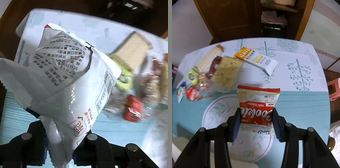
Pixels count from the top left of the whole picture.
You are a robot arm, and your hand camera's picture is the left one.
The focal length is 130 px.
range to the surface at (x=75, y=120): 76 millimetres.
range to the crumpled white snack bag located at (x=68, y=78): 80 millimetres.
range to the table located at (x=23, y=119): 188 millimetres.
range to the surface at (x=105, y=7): 1104 millimetres.
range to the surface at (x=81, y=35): 266 millimetres.
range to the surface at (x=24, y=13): 1031 millimetres.
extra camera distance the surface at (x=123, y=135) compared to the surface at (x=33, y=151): 156 millimetres.
